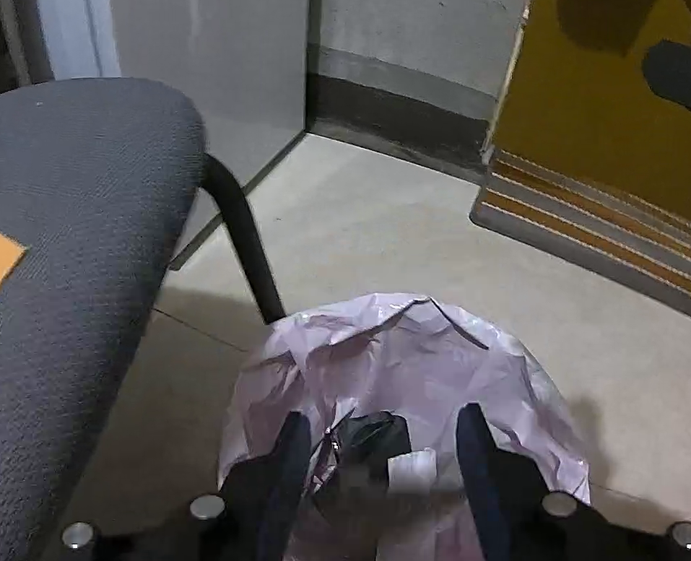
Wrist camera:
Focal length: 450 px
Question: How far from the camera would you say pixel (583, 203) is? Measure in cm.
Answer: 93 centimeters.

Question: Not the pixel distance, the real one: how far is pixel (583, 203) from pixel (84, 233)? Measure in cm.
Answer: 103 centimeters.

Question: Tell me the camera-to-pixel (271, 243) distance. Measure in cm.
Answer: 82 centimeters.

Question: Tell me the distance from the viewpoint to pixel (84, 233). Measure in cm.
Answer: 15 centimeters.

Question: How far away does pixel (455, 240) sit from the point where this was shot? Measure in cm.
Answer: 85 centimeters.

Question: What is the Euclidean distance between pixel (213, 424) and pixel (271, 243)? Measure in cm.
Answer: 36 centimeters.

